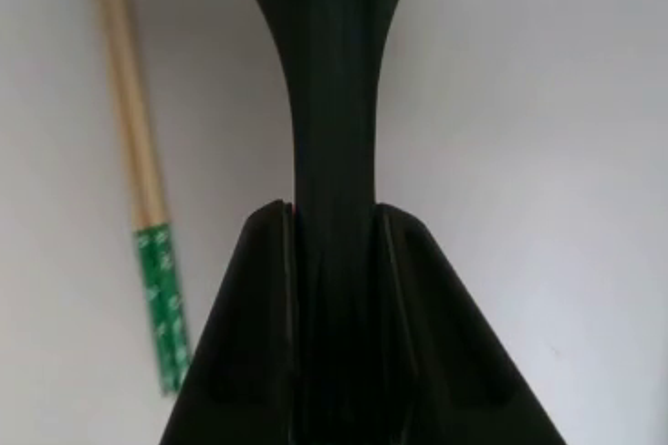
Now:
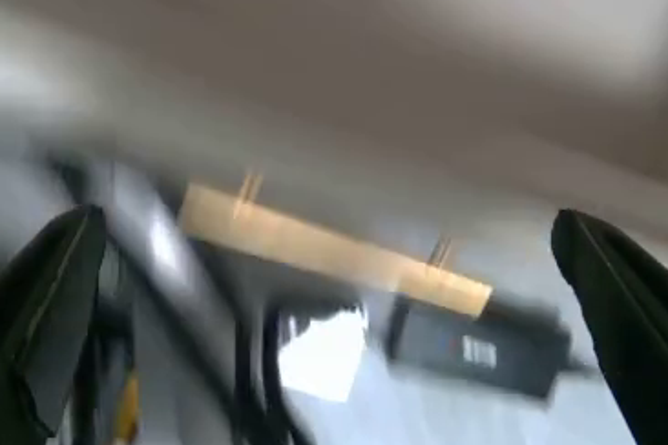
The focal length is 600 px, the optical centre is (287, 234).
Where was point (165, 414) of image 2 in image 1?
out of view
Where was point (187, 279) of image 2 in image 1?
out of view
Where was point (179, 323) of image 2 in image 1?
out of view
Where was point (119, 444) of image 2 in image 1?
out of view
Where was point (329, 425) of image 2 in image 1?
out of view
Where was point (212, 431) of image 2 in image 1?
out of view
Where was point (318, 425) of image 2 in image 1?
out of view
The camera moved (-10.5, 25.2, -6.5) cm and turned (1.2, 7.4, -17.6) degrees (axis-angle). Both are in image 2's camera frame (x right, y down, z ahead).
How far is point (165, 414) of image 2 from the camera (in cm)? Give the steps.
Same point in image 1: out of view, so can't triangulate
Depth ≈ 49.6 cm
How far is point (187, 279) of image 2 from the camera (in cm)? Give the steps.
Same point in image 1: out of view, so can't triangulate
Depth ≈ 48.2 cm
